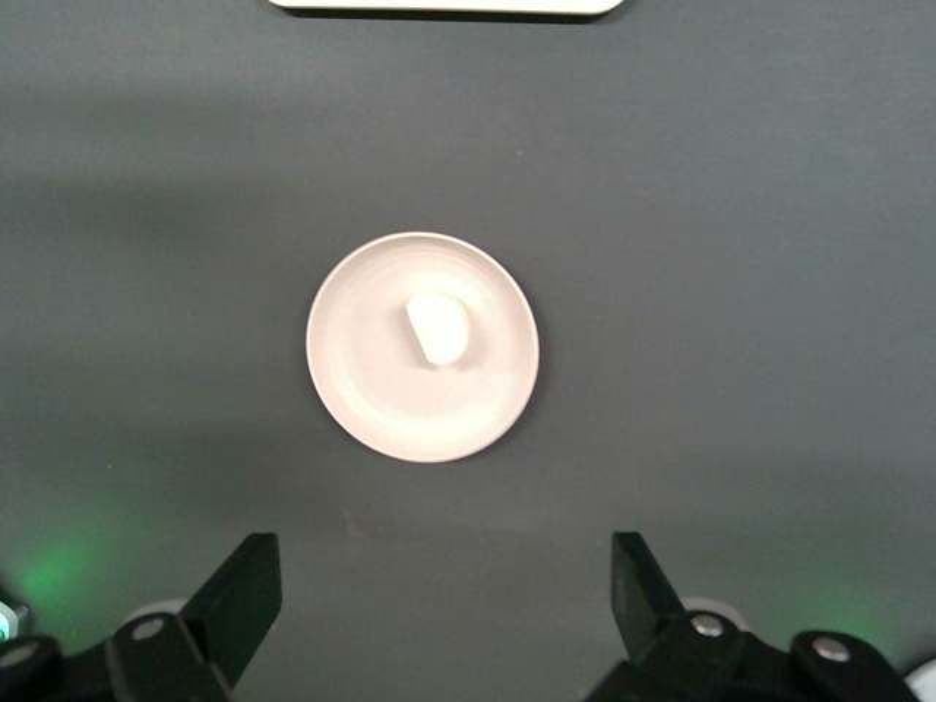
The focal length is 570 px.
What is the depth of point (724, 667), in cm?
9.4
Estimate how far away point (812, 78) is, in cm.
43.7
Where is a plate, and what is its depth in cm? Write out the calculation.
Position in the image: (424, 410)
Edge pixels: (307, 347), (538, 347)
Span in pixels = 538 − 307 = 231 px
Actual span ≈ 20.0 cm
Depth = focal length × actual span / span in pixels = 570 × 20.0 / 231 = 49.4 cm
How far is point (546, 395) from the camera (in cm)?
50.5
